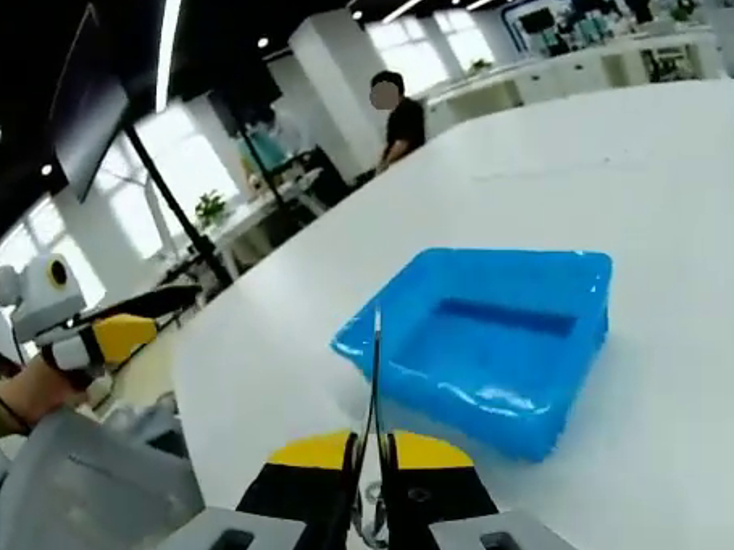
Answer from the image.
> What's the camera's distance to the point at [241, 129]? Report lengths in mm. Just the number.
1743
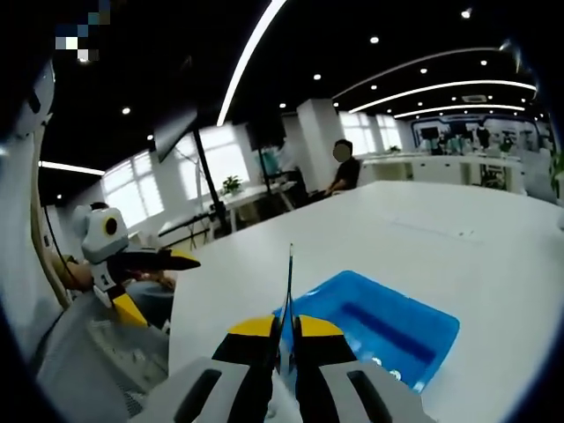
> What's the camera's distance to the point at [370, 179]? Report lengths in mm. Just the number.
2711
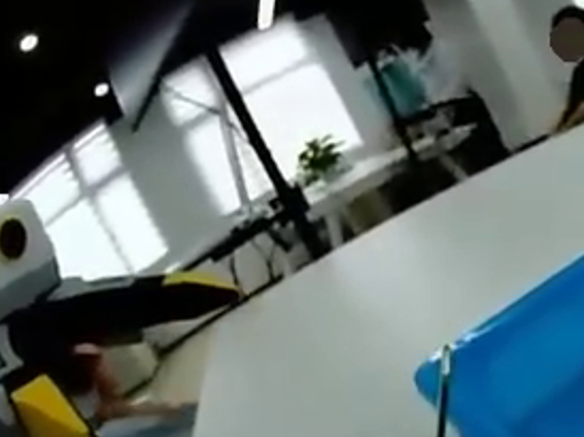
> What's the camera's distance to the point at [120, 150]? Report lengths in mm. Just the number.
4331
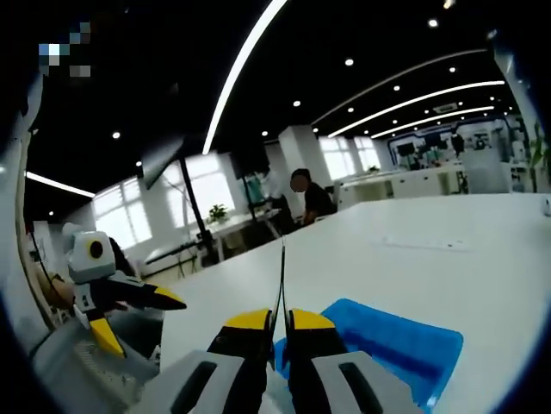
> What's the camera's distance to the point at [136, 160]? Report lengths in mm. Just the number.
2986
